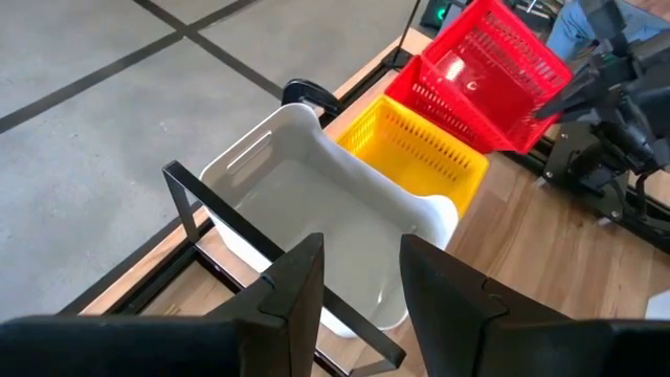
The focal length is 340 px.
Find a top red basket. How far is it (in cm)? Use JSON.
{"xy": [485, 76], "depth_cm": 49.5}
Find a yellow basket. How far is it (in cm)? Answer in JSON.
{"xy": [401, 145], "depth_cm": 46.4}
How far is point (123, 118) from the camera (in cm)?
147.7
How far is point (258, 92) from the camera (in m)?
1.696
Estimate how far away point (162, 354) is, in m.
0.035
